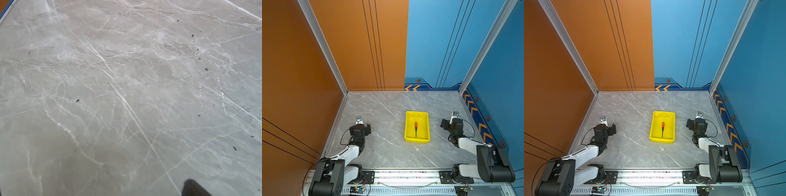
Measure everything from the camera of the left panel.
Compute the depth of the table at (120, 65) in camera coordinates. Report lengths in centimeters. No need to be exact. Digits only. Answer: 23
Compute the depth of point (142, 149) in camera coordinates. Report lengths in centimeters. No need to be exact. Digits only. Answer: 18
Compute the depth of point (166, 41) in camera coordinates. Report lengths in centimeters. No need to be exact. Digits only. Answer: 25
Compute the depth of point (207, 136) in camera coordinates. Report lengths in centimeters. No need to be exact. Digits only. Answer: 19
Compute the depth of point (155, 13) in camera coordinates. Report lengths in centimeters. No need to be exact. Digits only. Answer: 28
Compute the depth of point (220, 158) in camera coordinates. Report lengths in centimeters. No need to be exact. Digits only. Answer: 18
